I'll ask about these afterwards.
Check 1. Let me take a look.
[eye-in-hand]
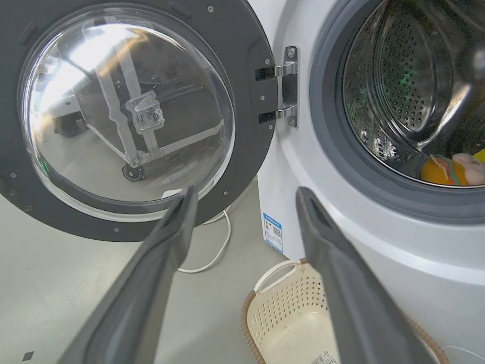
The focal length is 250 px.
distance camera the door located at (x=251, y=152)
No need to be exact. around 465mm
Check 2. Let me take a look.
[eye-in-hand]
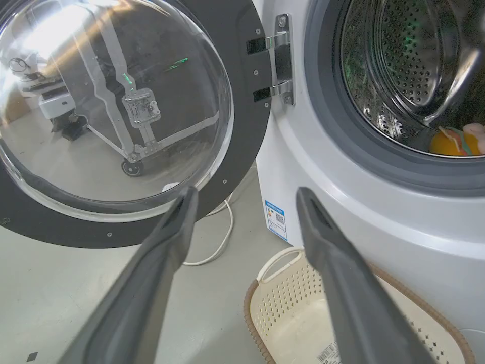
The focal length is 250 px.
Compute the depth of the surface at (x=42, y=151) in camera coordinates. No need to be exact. around 313mm
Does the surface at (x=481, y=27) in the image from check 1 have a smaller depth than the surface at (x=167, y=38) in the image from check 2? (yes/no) no
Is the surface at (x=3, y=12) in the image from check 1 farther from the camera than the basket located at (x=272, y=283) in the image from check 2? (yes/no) no
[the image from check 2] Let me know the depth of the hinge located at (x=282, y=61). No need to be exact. around 405mm
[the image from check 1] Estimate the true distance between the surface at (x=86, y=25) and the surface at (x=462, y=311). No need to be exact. around 633mm
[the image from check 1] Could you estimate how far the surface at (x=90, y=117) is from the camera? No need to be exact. around 314mm
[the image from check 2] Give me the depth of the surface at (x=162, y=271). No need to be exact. around 74mm
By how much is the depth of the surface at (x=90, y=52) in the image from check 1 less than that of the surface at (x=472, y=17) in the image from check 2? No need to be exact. 179mm
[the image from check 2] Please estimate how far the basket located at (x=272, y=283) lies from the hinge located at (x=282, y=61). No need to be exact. around 403mm
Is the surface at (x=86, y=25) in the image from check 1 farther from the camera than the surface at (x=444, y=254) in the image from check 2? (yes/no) no
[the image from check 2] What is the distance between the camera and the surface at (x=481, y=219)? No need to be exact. around 295mm
